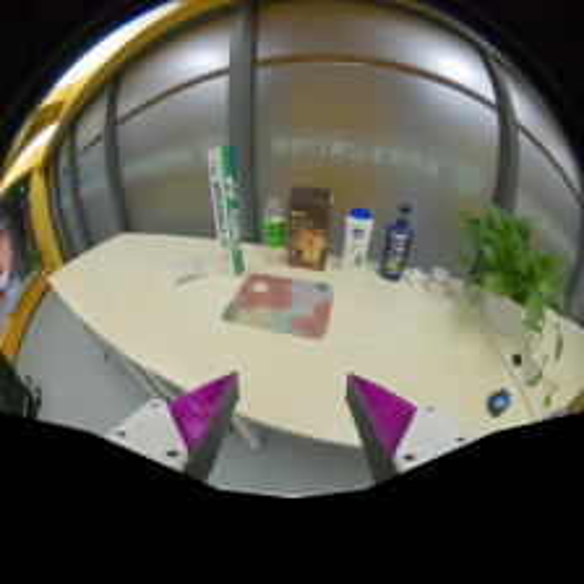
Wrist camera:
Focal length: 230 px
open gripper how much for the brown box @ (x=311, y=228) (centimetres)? 12.0 centimetres
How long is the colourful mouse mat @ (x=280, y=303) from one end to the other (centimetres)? 25.7 centimetres
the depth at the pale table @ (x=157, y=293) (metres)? 0.621 metres
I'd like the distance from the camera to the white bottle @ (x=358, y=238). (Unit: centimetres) 62.0 centimetres
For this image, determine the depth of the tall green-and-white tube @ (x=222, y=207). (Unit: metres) 0.548 metres
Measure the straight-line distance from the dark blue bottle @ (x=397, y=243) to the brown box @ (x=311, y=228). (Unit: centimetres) 25.1 centimetres
